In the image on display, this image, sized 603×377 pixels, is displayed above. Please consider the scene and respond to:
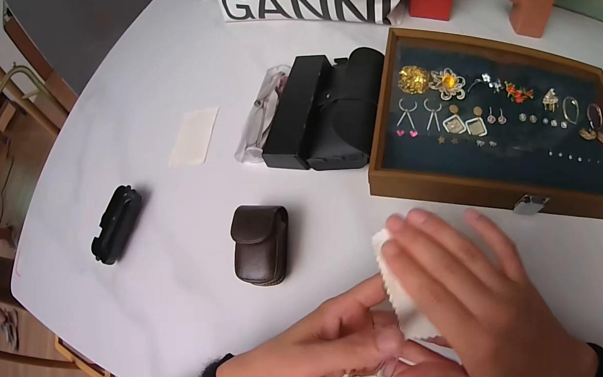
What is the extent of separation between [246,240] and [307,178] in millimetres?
111

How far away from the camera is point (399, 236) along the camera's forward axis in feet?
0.643

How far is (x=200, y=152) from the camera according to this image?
0.428 m

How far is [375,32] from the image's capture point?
46.6 cm

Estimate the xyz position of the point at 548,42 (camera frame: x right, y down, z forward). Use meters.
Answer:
(0.435, -0.283, 0.398)

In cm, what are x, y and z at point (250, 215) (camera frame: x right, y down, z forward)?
(-5.2, 2.7, 31.8)

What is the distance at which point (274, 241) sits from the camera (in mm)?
303

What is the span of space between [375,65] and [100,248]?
45.4 cm

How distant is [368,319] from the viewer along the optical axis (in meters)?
0.209

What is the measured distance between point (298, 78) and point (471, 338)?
365mm

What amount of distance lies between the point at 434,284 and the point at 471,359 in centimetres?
5.5

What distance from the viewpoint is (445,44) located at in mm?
451

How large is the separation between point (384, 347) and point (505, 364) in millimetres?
79

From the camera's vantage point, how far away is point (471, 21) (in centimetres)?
43.9

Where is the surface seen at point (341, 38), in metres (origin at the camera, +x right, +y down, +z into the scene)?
(0.057, -0.247, 0.476)

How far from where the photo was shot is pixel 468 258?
0.172 metres

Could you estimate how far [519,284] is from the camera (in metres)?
0.163
